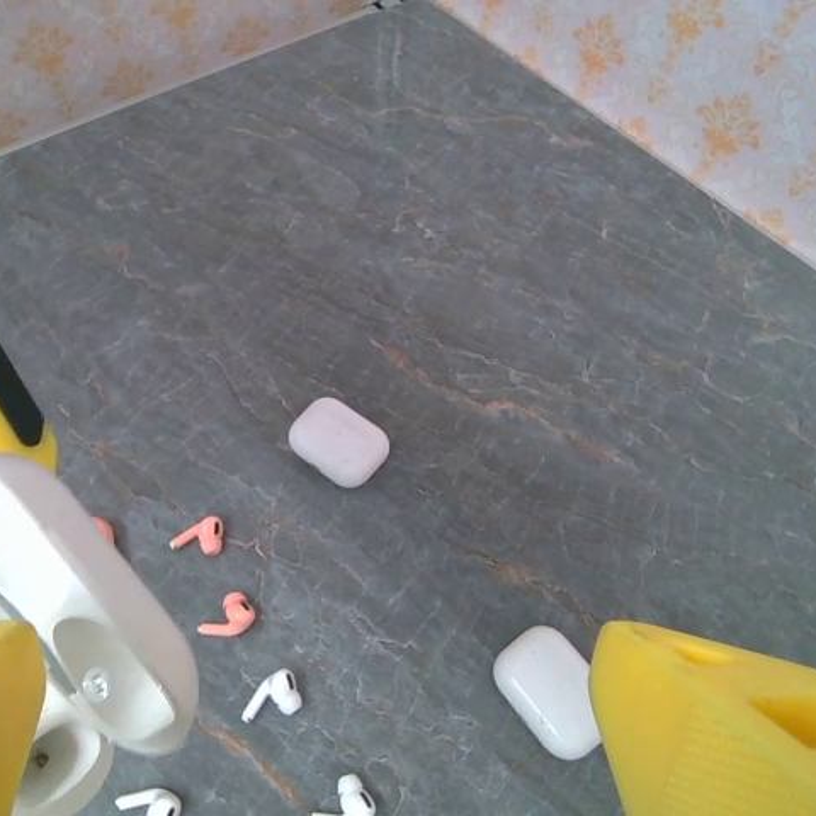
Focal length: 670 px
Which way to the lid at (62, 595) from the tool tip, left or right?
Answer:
Hmm, left.
